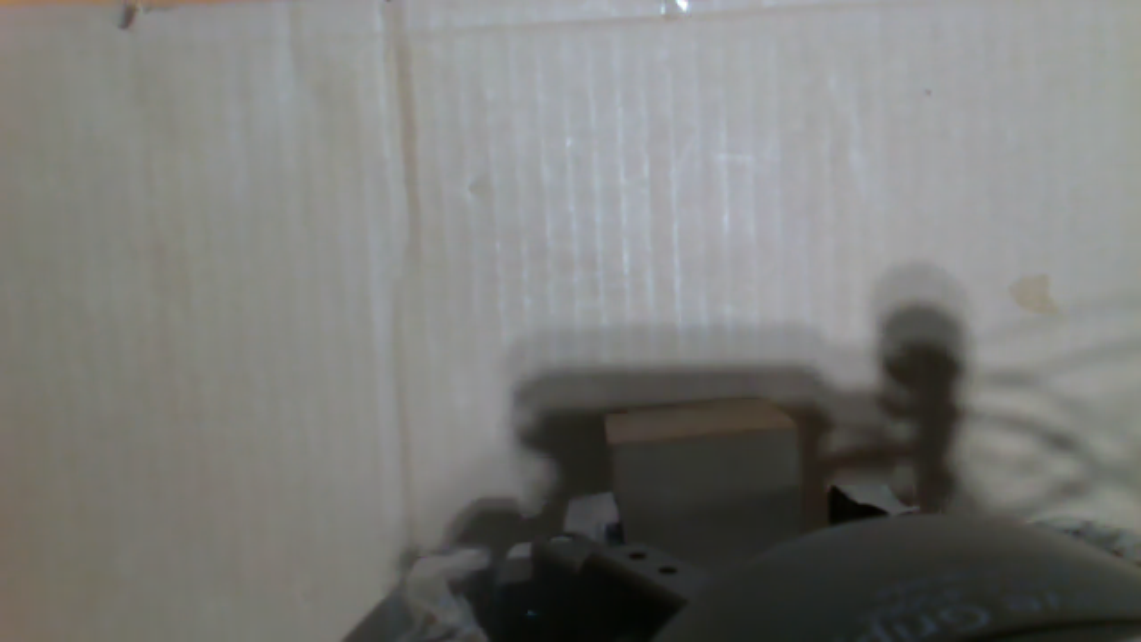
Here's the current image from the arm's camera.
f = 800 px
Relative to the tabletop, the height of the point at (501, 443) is 0.0 inches.
